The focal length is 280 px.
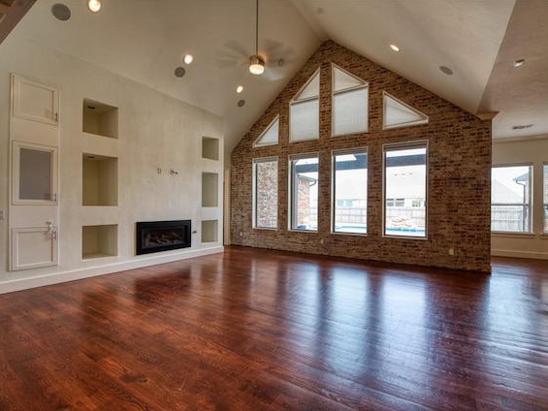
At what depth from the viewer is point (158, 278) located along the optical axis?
461 cm

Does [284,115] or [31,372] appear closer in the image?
[31,372]

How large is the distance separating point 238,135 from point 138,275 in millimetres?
4952

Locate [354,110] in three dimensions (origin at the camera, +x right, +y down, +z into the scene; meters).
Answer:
(1.93, -2.30, 6.74)

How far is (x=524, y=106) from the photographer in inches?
189

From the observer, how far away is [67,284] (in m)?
4.20

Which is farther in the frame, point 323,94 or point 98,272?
point 323,94

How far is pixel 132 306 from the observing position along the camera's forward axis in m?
3.28

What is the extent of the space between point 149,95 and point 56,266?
3563 millimetres

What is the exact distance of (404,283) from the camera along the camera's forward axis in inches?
176

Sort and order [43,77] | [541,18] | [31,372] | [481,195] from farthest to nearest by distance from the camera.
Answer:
[481,195] > [43,77] > [541,18] > [31,372]

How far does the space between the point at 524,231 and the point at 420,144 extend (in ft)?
12.0

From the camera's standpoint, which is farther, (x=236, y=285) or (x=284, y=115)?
(x=284, y=115)

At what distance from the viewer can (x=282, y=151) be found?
7.72 m

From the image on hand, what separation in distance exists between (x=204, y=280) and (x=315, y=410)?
3.17 m

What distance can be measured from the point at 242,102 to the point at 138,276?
4.94 m

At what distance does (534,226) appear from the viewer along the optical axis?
683 cm

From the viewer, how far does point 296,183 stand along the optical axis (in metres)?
7.65

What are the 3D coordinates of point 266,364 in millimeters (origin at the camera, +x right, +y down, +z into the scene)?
(-62, 1217, 2108)

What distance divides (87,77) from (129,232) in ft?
9.18

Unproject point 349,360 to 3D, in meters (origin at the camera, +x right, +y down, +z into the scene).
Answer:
(0.60, 1.22, 2.21)

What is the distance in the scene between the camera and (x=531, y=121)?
5.67 meters

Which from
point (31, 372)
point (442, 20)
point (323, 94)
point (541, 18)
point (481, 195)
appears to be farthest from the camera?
point (323, 94)
